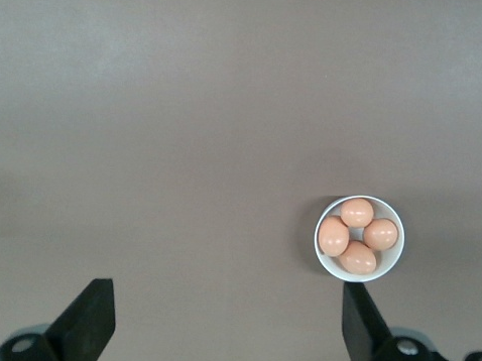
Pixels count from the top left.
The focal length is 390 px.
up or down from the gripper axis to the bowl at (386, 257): down
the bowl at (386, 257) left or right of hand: right
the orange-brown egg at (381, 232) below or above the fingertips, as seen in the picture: above
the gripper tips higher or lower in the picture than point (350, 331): higher
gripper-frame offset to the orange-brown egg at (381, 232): right 0.177 m; down 0.092 m; forward 0.339 m
